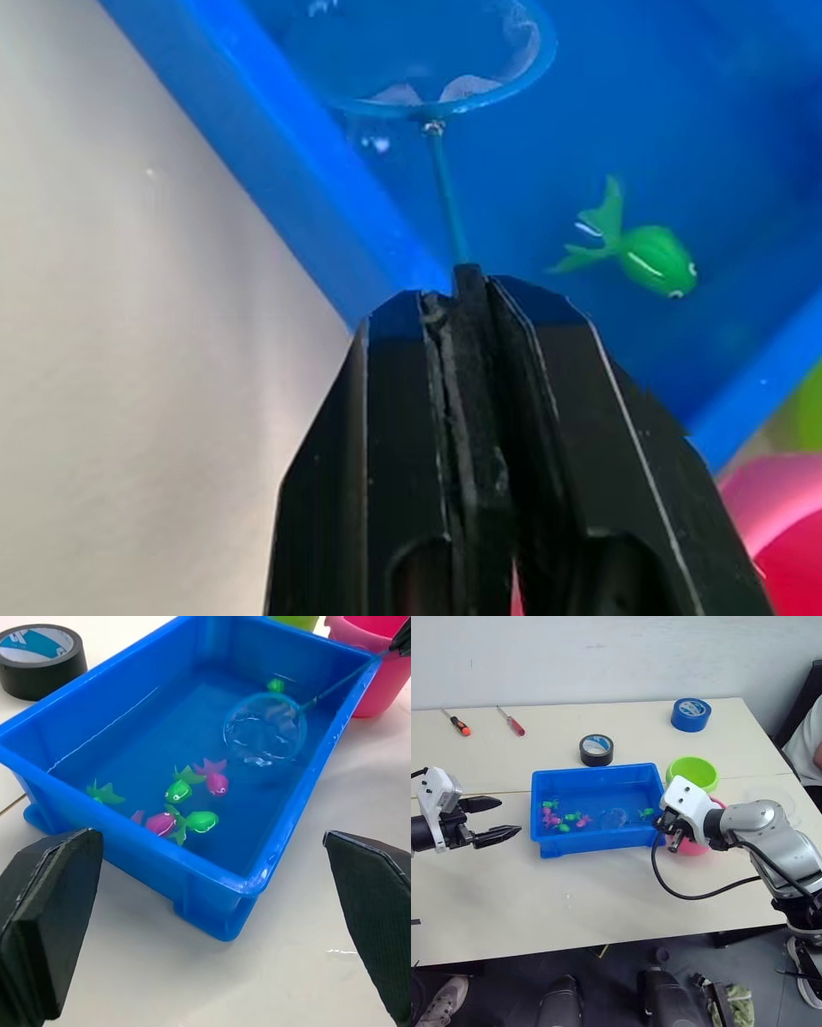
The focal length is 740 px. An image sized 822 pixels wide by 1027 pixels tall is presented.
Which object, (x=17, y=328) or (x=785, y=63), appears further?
(x=785, y=63)

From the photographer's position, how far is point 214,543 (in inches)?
7.28

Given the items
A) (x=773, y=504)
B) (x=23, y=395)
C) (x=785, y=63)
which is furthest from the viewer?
(x=785, y=63)

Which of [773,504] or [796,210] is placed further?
[796,210]

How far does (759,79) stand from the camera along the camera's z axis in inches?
9.93

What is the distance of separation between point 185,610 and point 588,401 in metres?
0.149

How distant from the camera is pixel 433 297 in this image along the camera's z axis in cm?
8.8

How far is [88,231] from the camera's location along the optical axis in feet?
0.643

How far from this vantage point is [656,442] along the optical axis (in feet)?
0.212

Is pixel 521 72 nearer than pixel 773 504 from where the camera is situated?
No

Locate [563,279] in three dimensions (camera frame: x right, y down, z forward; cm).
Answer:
(4.3, -0.8, 20.7)

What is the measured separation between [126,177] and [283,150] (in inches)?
2.80

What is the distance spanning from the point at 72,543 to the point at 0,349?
5.2cm

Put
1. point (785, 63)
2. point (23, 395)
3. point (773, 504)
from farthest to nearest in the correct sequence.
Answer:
point (785, 63) → point (23, 395) → point (773, 504)

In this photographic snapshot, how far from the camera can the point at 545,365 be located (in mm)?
69

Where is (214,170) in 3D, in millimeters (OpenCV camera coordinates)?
(-56, -40, 208)

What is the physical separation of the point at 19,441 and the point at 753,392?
0.170 m

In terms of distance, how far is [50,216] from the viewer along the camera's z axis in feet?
0.637

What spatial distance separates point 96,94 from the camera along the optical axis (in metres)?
0.205

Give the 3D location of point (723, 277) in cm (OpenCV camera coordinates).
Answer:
(9.4, -0.9, 22.0)

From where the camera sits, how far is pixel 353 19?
8.40 inches

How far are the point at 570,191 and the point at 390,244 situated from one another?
0.095 meters

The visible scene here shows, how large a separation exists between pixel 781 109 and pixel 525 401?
0.231 metres
